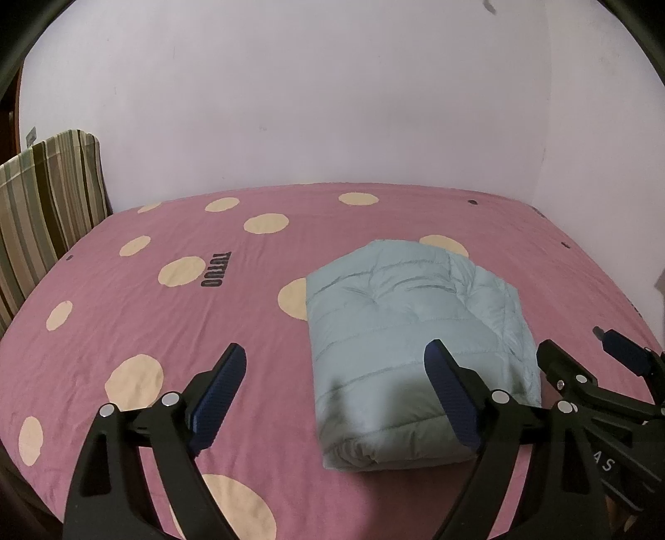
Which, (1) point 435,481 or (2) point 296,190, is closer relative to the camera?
(1) point 435,481

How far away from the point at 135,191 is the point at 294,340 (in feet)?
3.216

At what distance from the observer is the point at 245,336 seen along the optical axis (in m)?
0.325

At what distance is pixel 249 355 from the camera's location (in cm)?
29.9

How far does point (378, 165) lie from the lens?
77.9 centimetres

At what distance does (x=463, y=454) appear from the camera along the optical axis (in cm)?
15.5

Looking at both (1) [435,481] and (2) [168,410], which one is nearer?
(2) [168,410]

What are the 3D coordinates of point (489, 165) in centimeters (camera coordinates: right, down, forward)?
(56.9, -42.0, 76.1)

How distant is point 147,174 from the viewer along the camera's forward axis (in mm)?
724

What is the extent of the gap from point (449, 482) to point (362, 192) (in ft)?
2.378

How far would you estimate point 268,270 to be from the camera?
17.32 inches

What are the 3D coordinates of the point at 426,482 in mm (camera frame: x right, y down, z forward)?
(84, 191, 170)

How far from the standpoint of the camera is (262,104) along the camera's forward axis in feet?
2.097

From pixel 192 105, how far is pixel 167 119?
0.371 ft

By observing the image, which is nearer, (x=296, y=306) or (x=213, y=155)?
(x=296, y=306)

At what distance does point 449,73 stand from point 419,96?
0.488 feet

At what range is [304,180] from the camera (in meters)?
0.806

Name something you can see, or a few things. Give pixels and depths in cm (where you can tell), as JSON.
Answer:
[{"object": "striped cushion", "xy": [45, 199]}, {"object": "pink spotted bedsheet", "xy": [166, 324], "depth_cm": 32.5}]
